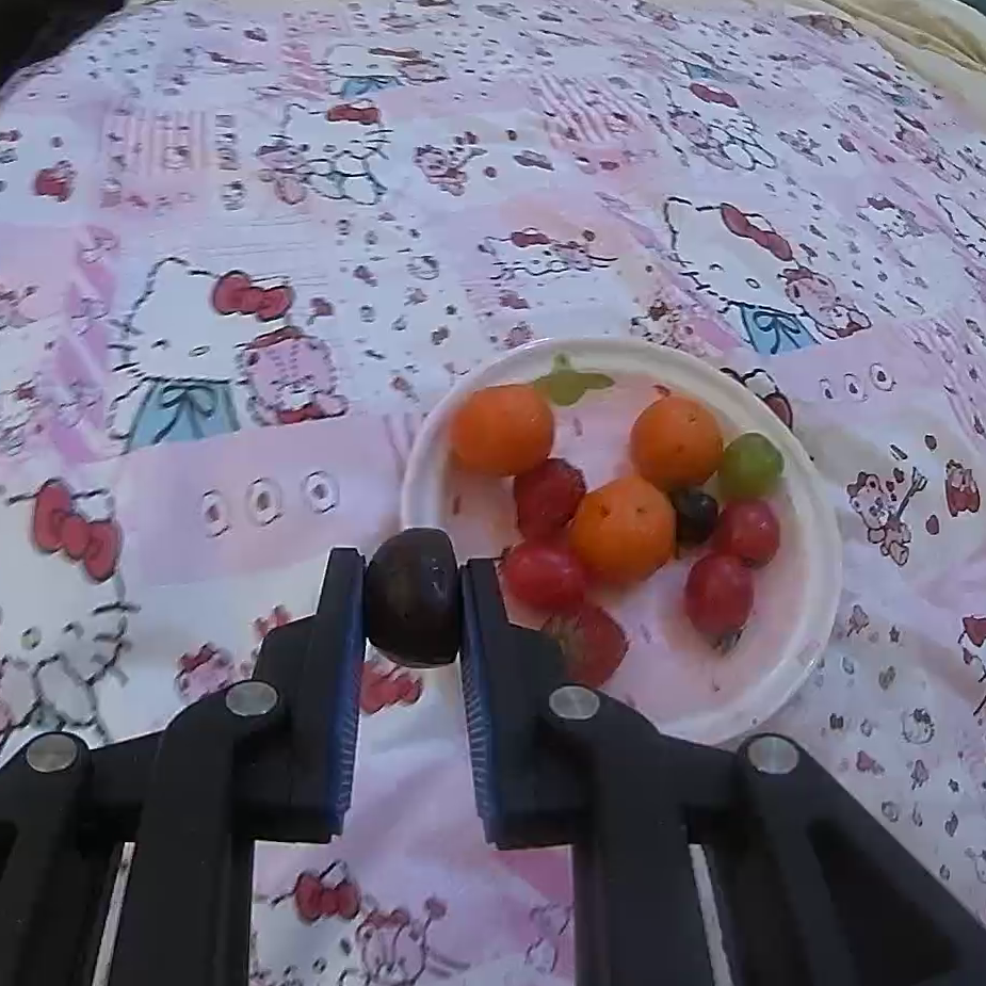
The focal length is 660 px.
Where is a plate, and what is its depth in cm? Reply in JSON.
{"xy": [778, 685], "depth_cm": 21.2}
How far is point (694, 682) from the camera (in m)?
0.231
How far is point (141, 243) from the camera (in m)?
0.352
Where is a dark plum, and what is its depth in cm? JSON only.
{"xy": [413, 611], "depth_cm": 10.9}
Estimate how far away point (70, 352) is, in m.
0.290
